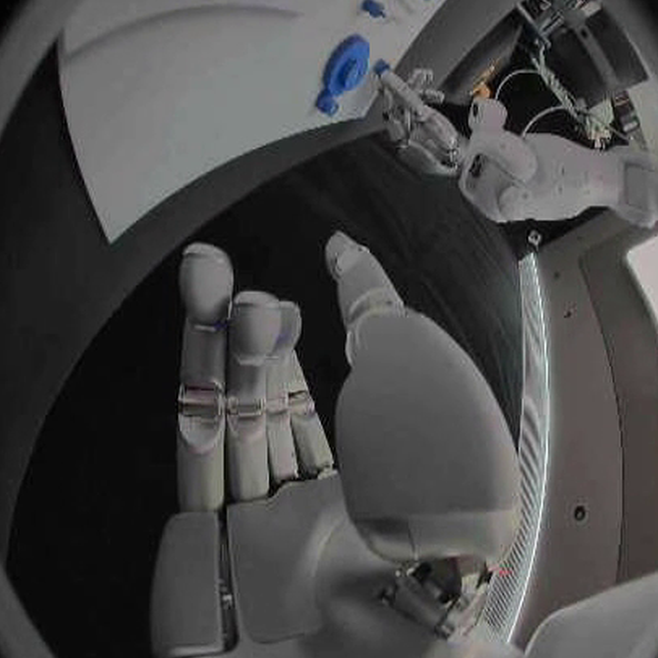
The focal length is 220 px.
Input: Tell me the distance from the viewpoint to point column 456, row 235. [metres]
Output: Relative to the camera, point column 456, row 235 sits at a depth of 1.377 metres.
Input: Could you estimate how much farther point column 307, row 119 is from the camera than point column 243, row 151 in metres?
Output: Measured from the camera, point column 307, row 119 sits behind point column 243, row 151 by 0.038 metres.
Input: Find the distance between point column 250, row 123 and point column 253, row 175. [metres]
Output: Point column 253, row 175 lies at a distance from point column 250, row 123 of about 0.082 metres.
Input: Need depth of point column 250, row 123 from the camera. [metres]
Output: Point column 250, row 123 is at a depth of 0.157 metres.
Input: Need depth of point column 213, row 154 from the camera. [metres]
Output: From the lens, point column 213, row 154 is about 0.149 metres away.
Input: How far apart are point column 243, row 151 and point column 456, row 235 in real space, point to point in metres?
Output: Between point column 243, row 151 and point column 456, row 235, the distance is 1.615 metres.
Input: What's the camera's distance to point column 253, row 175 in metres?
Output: From the look of it, point column 253, row 175 is 0.237 metres from the camera.
